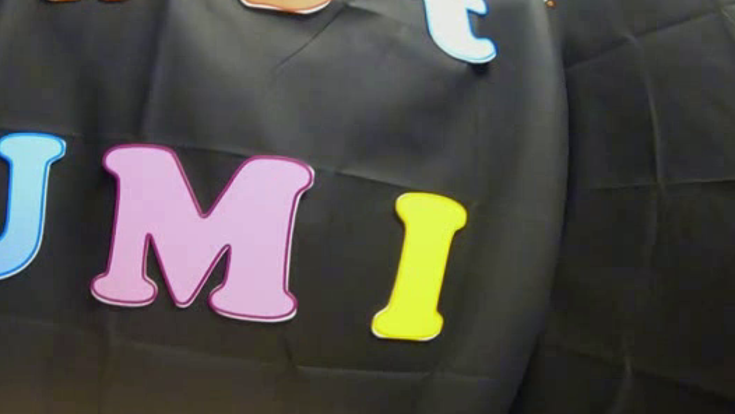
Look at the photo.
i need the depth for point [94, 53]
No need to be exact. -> roughly 64 cm
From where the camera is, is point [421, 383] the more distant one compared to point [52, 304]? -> yes
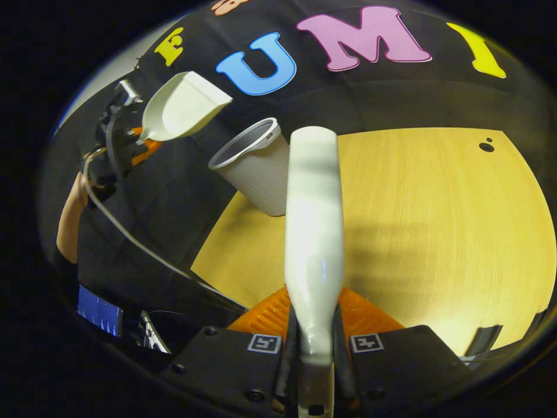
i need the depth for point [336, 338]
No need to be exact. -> roughly 7 cm
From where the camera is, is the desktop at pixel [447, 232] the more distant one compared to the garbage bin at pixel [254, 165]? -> no
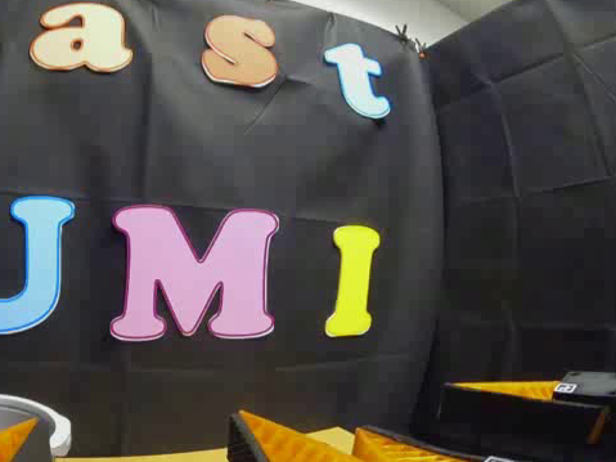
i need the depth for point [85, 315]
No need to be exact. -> roughly 66 cm
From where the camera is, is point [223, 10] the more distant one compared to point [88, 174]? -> yes
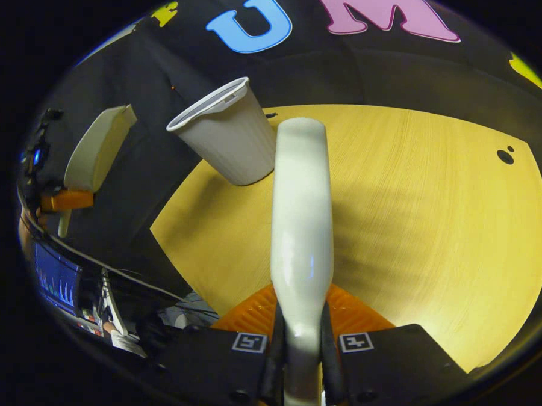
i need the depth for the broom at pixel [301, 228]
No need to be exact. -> roughly 10 cm
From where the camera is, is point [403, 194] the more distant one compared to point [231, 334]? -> yes
